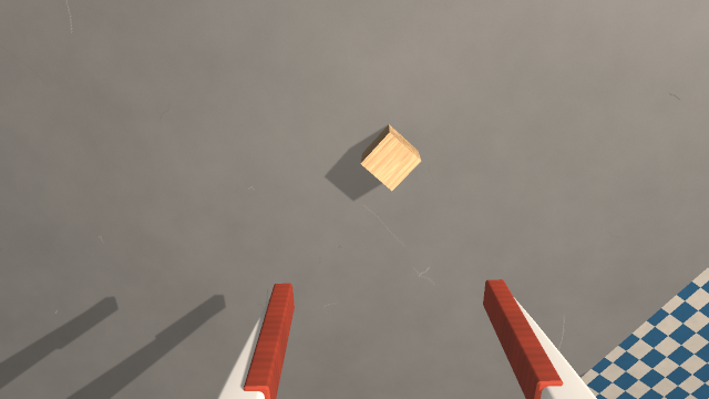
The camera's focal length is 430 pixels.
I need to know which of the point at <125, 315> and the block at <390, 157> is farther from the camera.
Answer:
The farther one is the point at <125, 315>.
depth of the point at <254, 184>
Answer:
Around 11.2 inches.
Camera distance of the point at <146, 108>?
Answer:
I'd estimate 10.6 inches.
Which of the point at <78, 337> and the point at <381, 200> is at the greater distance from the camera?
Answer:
The point at <78, 337> lies farther out.
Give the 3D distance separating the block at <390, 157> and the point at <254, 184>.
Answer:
Approximately 3.7 inches.
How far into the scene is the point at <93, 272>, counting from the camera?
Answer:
Approximately 12.4 inches.
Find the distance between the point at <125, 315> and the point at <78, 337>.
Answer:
1.9 inches or so.
